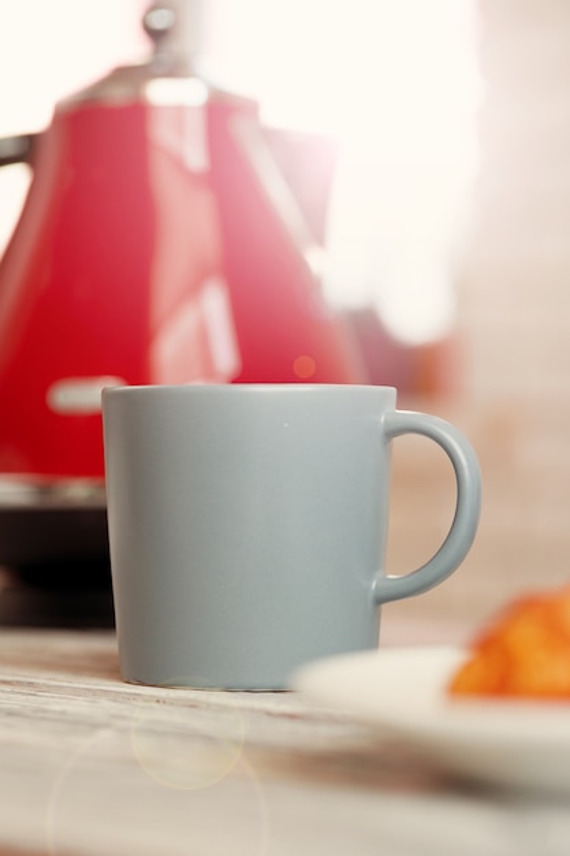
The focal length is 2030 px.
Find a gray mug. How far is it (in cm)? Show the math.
Position in the image: (259, 527)
Edges: (114, 584), (469, 445)
Size in the image = sqrt((469 - 114)^2 + (584 - 445)^2) = 381 px
True size: about 10.8 cm
Depth = focal length * true size / size in the image = 2030 * 10.8 / 381 = 57.5 cm
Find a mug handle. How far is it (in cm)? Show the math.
Position in the image: (462, 505)
Edges: (427, 590), (444, 420)
Size in the image = sqrt((444 - 427)^2 + (590 - 420)^2) = 171 px
True size: about 4.9 cm
Depth = focal length * true size / size in the image = 2030 * 4.9 / 171 = 58.2 cm
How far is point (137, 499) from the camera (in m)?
0.587
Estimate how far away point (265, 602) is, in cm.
57.3
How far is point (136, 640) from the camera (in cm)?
59.0
